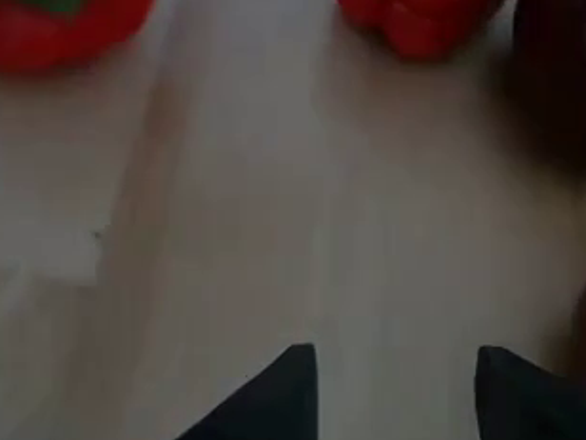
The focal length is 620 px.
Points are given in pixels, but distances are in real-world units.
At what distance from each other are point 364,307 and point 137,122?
8.4cm

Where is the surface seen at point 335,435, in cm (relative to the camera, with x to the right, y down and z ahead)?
(1.0, 5.1, 14.3)

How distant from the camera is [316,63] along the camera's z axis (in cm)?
20.6

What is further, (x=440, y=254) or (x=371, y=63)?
(x=371, y=63)

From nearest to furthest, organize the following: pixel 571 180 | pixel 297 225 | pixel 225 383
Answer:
pixel 225 383 → pixel 297 225 → pixel 571 180

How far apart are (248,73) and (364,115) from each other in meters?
0.04

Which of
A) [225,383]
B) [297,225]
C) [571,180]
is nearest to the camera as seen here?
[225,383]

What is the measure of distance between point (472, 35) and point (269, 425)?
7.44 inches

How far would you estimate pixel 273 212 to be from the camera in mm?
174

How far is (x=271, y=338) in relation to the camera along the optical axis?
0.15 metres

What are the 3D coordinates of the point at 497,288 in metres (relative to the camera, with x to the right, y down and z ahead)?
(0.058, 0.019, 0.169)

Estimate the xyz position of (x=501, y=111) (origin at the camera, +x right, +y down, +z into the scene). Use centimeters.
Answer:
(7.0, -3.6, 20.6)

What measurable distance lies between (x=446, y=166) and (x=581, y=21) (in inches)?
2.13

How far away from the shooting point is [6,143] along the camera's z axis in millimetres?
175

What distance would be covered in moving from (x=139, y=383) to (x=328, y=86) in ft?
0.36

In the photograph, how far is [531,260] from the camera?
0.18 metres

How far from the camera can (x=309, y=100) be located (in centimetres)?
19.8

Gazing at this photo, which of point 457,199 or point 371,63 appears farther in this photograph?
point 371,63

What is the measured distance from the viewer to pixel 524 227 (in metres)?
0.18

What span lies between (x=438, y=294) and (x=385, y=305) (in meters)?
0.02

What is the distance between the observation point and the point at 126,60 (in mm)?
196

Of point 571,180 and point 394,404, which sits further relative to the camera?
point 571,180

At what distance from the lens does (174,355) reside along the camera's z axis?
0.15 m
